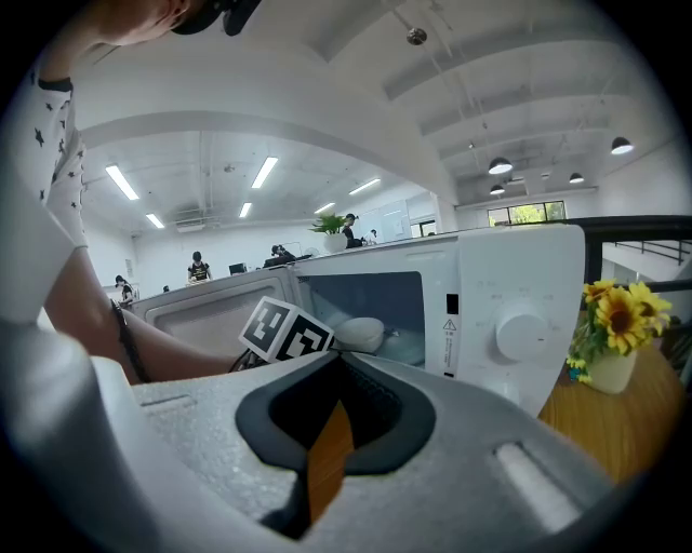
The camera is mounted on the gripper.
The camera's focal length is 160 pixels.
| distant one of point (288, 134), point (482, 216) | Point (482, 216) |
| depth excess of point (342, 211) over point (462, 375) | 5550 millimetres |
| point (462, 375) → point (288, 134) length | 1828 millimetres |
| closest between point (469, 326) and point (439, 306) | Point (469, 326) |
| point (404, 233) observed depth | 4695 millimetres |
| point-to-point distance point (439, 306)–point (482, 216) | 6399 millimetres |
